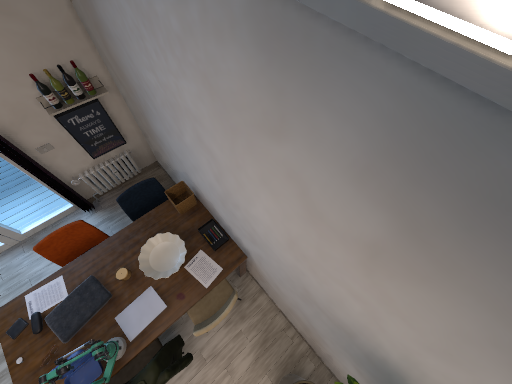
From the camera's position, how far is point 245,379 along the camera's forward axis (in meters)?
2.16

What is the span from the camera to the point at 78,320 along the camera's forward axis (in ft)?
5.39

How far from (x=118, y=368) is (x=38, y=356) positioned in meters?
0.58

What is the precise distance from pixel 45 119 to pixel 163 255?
5.451ft

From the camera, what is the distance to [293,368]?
221.8cm

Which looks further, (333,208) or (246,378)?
(246,378)

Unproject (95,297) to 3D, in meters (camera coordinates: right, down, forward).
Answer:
(-1.251, 0.823, 1.725)

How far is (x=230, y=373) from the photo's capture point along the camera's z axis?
2.17 metres

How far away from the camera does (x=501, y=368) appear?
1.569 ft

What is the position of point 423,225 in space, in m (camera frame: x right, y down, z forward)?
(0.320, 0.064, 0.423)

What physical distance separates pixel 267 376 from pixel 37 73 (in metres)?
3.37

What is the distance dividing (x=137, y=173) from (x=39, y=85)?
1.43 meters

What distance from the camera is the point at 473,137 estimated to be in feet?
0.95

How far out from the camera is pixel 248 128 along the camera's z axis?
71.7 cm

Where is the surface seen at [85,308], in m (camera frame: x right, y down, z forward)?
(-1.298, 0.887, 1.684)

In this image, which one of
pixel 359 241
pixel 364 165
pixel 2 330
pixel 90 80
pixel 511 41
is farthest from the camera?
pixel 90 80

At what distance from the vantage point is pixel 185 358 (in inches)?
73.45

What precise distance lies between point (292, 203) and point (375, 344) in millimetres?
730

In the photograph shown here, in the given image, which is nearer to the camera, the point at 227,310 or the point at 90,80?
the point at 227,310

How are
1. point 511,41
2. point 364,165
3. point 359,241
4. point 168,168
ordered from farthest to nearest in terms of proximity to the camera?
point 168,168 → point 359,241 → point 364,165 → point 511,41

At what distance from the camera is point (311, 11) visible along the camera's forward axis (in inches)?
13.95

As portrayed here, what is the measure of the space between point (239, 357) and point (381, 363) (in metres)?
1.69

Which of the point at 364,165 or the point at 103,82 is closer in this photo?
the point at 364,165
